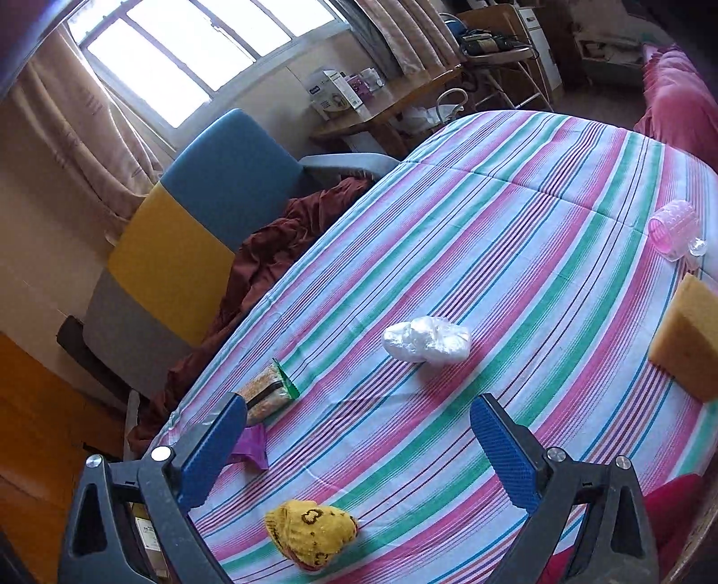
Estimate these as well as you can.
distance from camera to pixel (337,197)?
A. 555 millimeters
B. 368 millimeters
A. 555 millimeters
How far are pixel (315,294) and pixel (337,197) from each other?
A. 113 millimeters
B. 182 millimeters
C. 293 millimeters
C. 293 millimeters
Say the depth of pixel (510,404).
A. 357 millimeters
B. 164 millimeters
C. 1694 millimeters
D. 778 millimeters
B. 164 millimeters
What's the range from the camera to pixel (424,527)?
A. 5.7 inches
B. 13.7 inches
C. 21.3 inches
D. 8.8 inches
A. 5.7 inches
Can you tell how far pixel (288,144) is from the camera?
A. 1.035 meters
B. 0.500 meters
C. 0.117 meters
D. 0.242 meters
A. 1.035 meters
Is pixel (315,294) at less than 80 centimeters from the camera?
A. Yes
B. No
A. Yes
